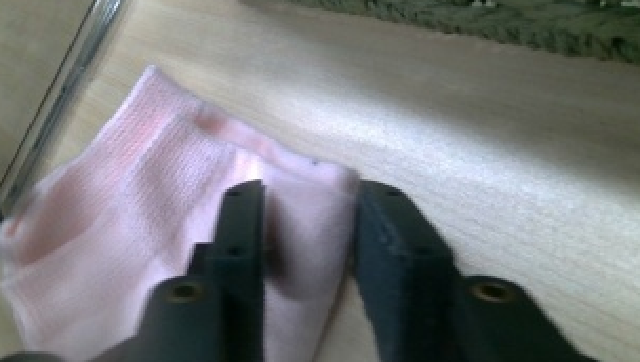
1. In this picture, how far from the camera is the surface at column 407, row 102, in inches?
4.7
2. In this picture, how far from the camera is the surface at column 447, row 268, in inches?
2.8
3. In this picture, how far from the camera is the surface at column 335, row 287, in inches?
3.7
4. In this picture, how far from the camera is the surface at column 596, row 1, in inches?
3.4
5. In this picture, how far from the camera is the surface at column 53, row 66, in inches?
8.0
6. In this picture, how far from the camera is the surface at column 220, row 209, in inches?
3.4
